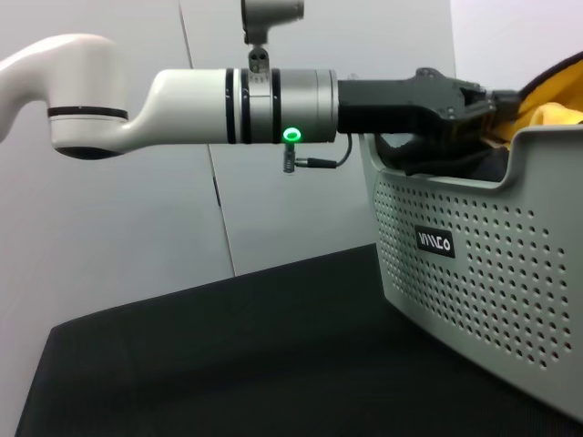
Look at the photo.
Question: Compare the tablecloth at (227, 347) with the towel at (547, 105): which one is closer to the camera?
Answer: the towel

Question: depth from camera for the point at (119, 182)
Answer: roughly 72.4 cm

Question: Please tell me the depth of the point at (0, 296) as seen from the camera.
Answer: roughly 70.1 cm

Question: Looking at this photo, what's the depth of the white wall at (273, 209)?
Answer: roughly 78.5 cm

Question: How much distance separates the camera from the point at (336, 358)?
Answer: roughly 50.6 cm

